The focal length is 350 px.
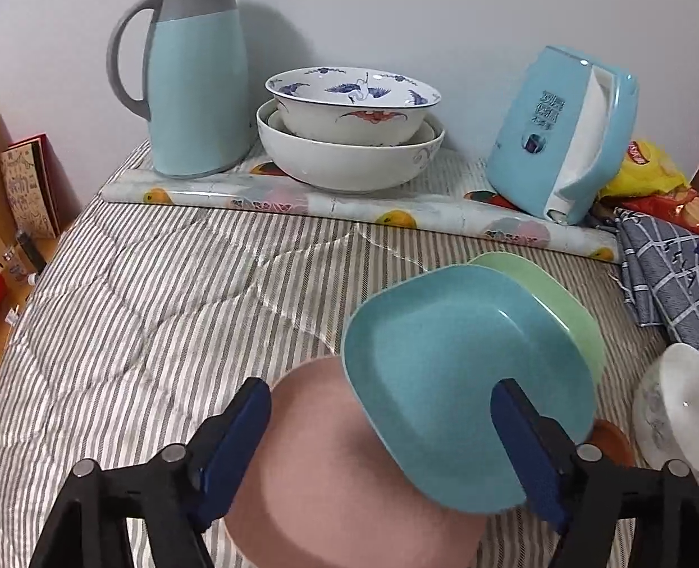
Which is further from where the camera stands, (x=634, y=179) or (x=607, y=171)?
(x=634, y=179)

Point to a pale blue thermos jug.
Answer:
(196,71)

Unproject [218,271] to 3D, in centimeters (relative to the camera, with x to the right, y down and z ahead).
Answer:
(-11.1, -1.1, 27.7)

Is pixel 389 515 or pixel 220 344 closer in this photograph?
pixel 389 515

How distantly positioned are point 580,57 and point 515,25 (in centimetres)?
12.7

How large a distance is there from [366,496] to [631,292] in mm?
346

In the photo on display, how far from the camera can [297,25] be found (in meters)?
0.34

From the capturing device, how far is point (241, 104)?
1.100 feet

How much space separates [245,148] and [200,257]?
0.553 feet

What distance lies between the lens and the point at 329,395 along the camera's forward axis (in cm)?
20.5

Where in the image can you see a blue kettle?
(566,127)

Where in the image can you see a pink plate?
(342, 509)

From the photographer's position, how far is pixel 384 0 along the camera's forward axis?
311 mm

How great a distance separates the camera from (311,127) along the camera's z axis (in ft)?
0.93

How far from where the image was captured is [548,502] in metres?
0.06

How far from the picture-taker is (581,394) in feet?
0.55

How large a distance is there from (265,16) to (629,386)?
1.879 feet

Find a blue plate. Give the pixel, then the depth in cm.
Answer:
(465, 380), 19.5 cm

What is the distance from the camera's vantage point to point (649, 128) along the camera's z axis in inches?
14.35

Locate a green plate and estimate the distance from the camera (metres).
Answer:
[555,295], 0.259 metres

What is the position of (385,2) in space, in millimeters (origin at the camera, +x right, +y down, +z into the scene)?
(34, -340, 312)

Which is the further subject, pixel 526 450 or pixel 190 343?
pixel 190 343
